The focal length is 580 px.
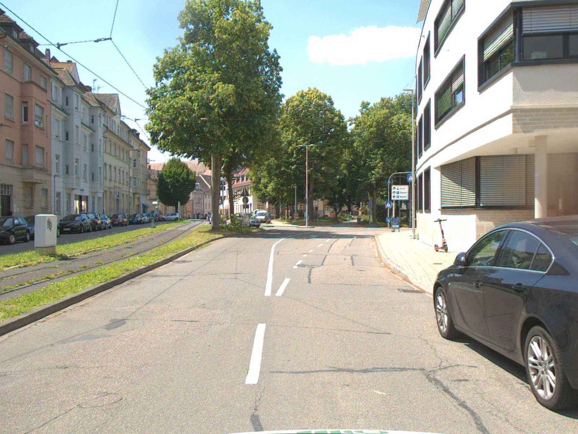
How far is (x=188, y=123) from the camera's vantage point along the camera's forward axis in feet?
129

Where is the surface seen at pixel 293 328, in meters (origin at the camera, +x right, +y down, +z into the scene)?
(0.07, 1.44, 7.91)

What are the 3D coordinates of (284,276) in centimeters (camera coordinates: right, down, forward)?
(-11, 144, 1481)

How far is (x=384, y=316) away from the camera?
895 cm

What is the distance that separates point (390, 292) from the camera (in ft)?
40.0

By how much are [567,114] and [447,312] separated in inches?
354

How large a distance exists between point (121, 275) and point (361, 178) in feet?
214

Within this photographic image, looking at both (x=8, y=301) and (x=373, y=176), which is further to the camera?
(x=373, y=176)

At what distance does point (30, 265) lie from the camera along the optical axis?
1874cm

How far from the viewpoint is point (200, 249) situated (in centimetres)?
2689

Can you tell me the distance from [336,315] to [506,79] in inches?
359

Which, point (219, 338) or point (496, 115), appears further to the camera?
point (496, 115)

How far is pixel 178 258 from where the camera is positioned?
72.3 ft

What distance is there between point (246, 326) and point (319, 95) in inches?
2700

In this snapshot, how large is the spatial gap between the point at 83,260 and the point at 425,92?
59.9 feet

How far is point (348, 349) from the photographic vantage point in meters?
6.64

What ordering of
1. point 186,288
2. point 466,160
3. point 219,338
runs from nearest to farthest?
point 219,338 < point 186,288 < point 466,160

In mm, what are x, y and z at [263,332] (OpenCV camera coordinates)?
(-338, 1449, 7729)

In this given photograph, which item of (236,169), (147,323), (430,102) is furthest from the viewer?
(236,169)

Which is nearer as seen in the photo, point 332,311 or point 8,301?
point 332,311

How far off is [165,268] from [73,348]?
10.9 m

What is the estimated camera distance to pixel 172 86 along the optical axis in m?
41.6

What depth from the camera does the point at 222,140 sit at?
3980cm
